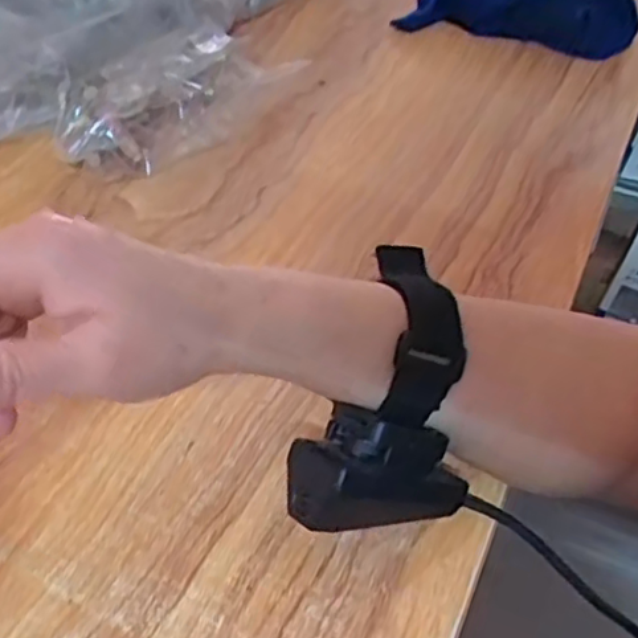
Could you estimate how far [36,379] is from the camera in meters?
0.208

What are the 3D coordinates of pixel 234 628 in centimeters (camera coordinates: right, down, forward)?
(-3.3, 12.1, 29.1)

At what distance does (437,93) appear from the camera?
0.583m

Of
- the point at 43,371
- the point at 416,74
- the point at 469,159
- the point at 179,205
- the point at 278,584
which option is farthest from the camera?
the point at 416,74

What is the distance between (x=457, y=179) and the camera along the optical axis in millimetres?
510

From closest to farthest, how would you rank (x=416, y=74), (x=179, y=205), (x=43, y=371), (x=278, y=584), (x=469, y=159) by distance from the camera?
(x=43, y=371)
(x=278, y=584)
(x=179, y=205)
(x=469, y=159)
(x=416, y=74)

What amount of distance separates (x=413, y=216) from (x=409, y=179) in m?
0.035

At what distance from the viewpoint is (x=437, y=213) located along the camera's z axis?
1.587 feet

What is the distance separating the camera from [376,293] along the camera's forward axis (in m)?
0.297

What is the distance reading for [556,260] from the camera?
0.463 meters

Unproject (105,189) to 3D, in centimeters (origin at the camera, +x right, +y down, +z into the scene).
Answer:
(-13.5, -8.1, 46.9)

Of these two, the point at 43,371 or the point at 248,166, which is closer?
the point at 43,371

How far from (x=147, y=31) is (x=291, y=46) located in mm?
123

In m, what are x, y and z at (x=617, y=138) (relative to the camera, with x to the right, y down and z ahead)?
(0.195, -0.119, 0.541)

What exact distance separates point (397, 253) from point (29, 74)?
0.954 ft

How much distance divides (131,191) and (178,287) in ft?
0.811

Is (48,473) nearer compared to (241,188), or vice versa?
(48,473)

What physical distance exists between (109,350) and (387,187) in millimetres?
311

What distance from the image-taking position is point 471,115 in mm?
564

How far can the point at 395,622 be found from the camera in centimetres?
30.2

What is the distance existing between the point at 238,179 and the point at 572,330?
0.236 metres

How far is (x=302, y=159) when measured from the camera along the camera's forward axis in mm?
507

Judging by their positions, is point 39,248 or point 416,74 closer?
point 39,248
